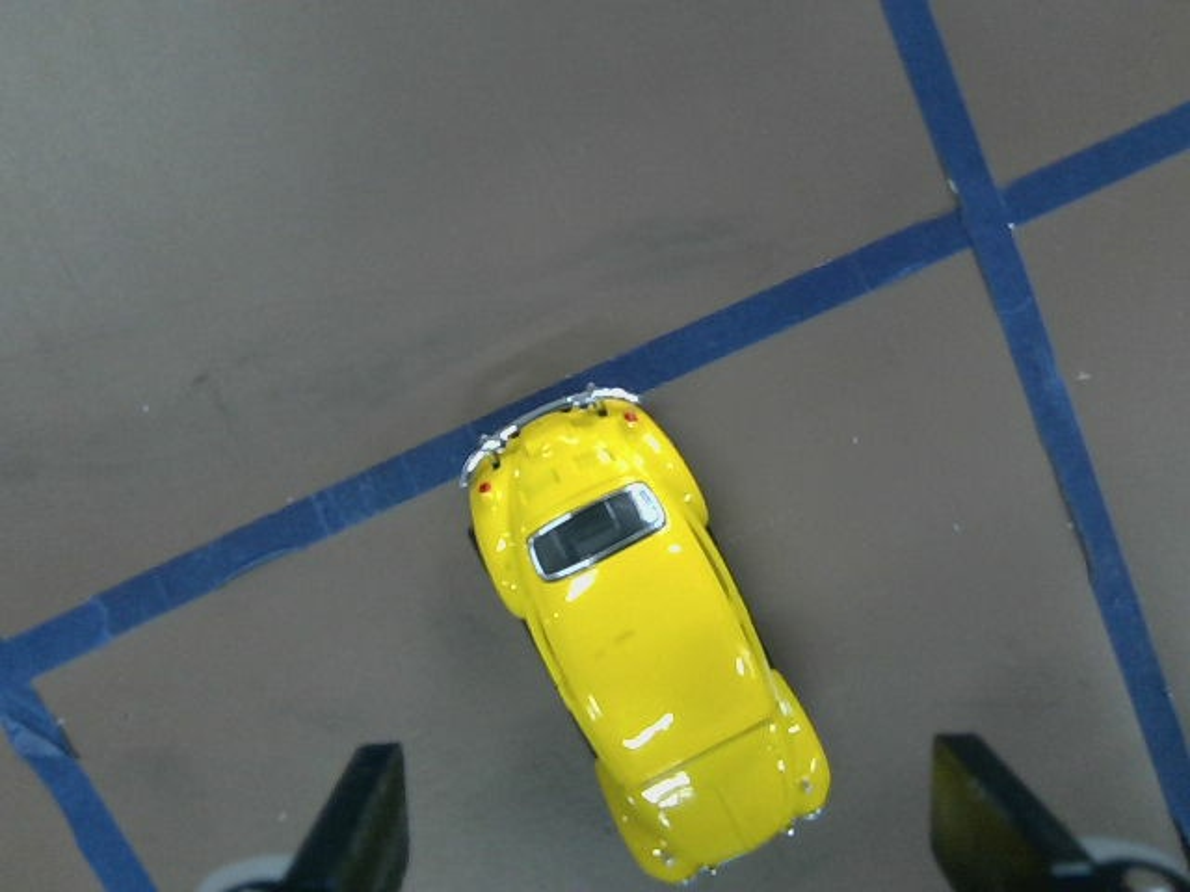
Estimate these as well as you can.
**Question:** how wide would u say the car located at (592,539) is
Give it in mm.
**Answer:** 40 mm

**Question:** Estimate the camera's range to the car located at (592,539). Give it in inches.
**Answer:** 6.4 in

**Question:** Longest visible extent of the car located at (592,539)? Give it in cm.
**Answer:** 10.2 cm

